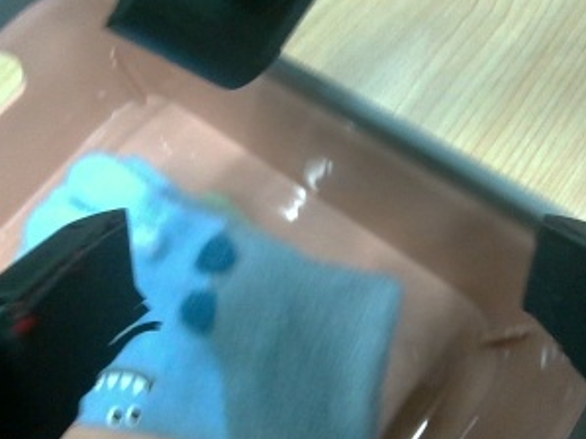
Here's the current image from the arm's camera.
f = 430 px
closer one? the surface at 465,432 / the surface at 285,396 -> the surface at 285,396
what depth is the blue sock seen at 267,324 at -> 13.2 cm
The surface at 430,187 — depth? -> 14.1 cm
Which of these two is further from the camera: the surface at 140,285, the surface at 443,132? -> the surface at 443,132
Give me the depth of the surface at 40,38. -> 20.3 cm
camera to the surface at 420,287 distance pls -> 19.6 cm
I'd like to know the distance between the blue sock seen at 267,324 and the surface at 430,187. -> 6.9 cm
